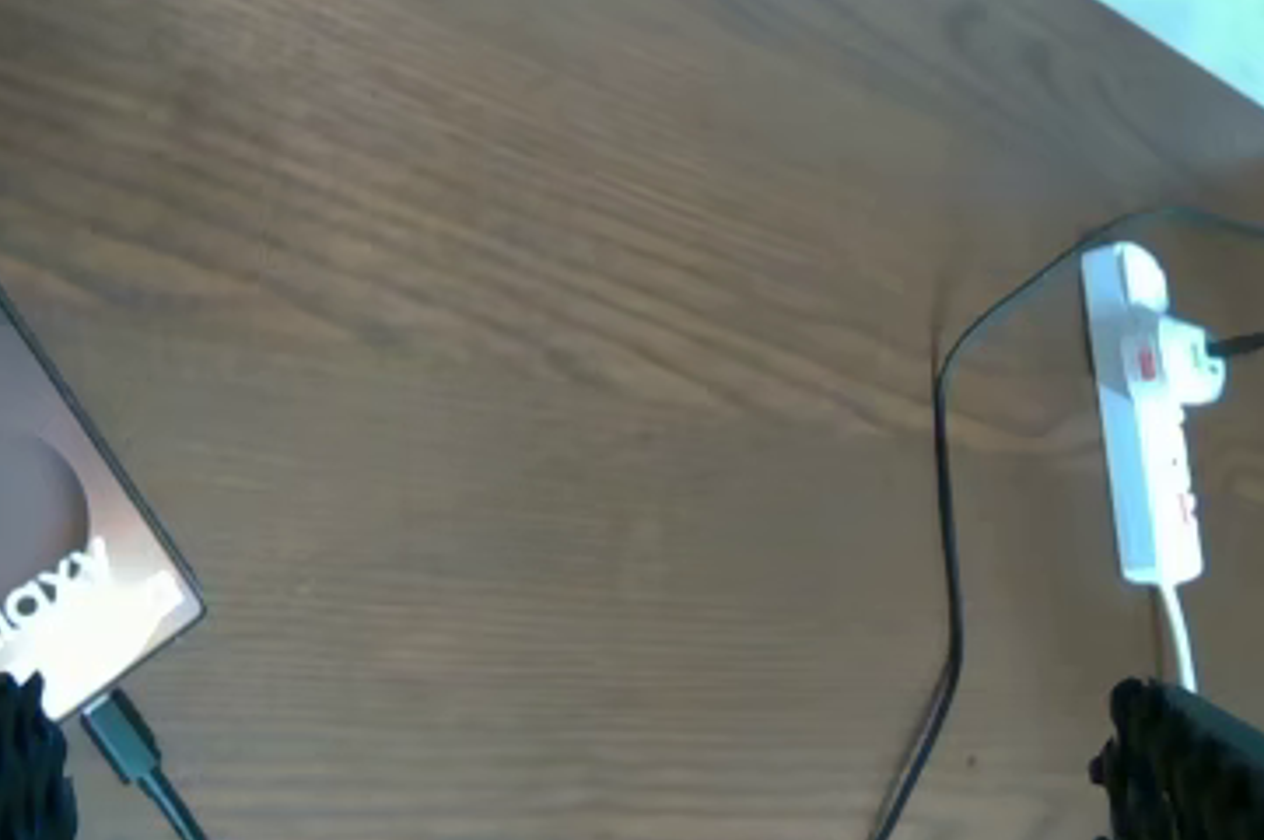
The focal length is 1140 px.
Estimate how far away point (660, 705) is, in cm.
43.8
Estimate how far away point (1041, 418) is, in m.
0.65
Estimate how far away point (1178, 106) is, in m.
0.88
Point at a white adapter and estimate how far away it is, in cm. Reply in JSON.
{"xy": [1160, 372], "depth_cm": 65.5}
